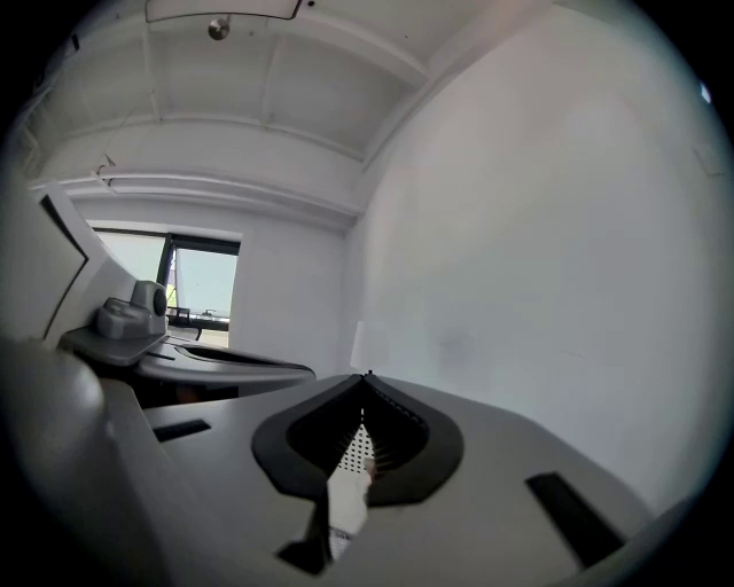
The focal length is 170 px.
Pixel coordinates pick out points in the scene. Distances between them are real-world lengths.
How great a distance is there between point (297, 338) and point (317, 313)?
12.33 inches

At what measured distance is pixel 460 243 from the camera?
64.2cm

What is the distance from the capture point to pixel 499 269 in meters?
0.50

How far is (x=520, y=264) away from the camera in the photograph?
43.5 cm

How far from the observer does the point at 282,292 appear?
1557 mm

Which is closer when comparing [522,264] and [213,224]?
[522,264]

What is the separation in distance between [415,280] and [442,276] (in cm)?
16.4

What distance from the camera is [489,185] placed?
52.1cm

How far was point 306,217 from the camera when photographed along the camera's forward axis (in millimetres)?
1581

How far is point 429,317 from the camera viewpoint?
752mm

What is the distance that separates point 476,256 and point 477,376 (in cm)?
43.5

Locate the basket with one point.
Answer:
(358,441)

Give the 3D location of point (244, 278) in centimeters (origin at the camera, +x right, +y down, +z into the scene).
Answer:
(-113.1, -12.3, 140.3)

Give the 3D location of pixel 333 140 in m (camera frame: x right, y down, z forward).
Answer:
(-0.450, -1.976, 1.823)

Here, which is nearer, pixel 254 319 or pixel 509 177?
pixel 509 177

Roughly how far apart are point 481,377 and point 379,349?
0.38 meters

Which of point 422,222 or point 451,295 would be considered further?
point 422,222

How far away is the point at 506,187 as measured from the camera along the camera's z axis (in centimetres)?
46.3
